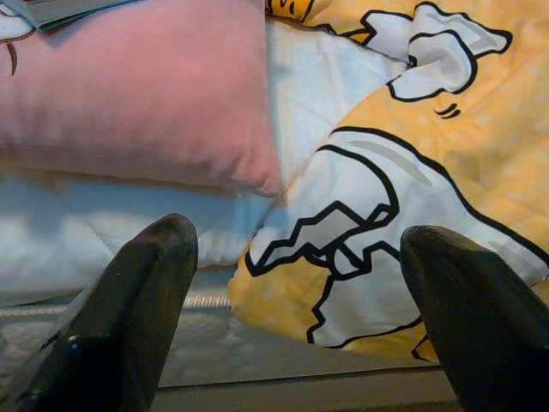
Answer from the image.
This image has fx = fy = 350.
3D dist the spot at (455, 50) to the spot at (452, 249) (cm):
36
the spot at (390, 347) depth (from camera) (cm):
34
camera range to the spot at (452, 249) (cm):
8
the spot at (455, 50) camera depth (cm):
35
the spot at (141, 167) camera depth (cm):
24
